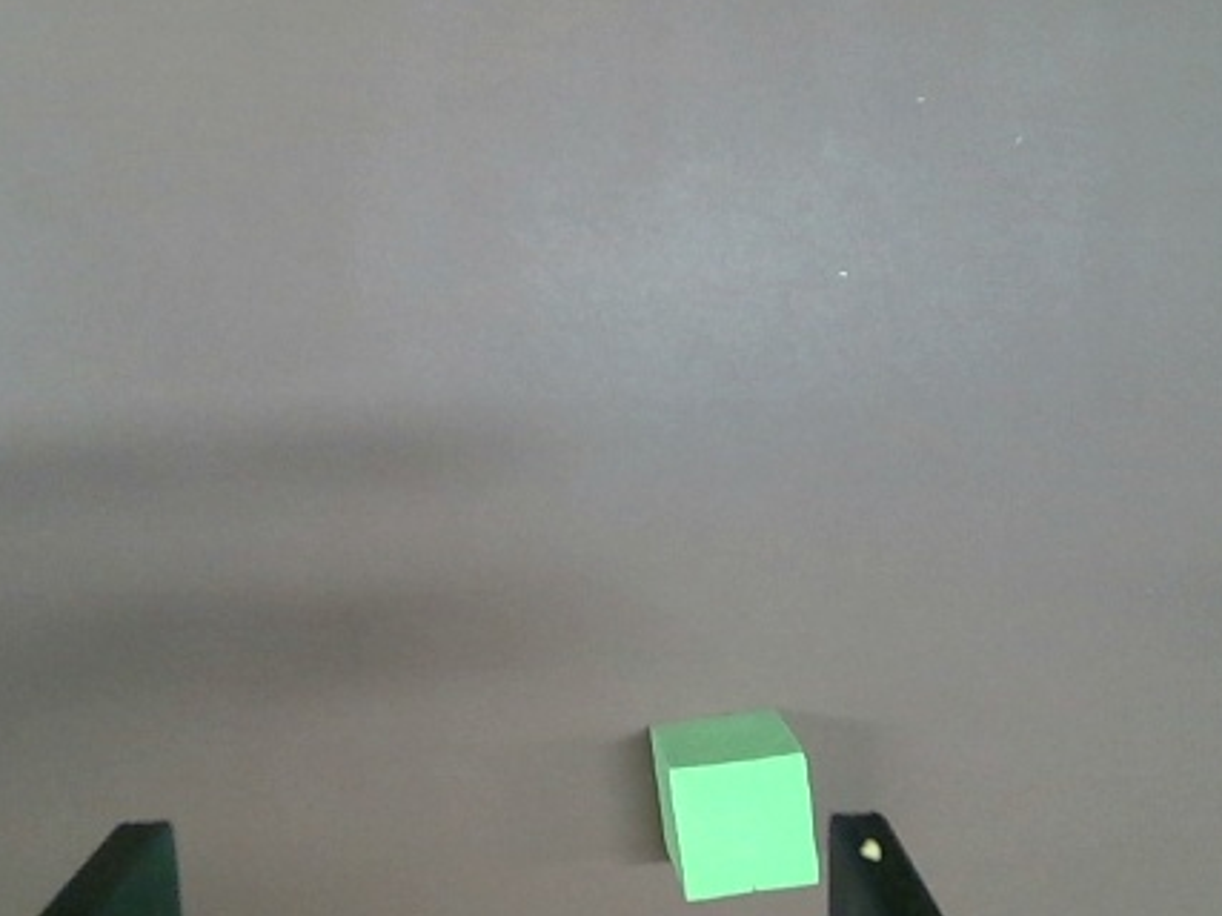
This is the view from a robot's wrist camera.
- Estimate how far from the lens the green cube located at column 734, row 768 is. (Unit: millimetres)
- 472 millimetres
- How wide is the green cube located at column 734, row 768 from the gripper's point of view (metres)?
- 0.063 metres
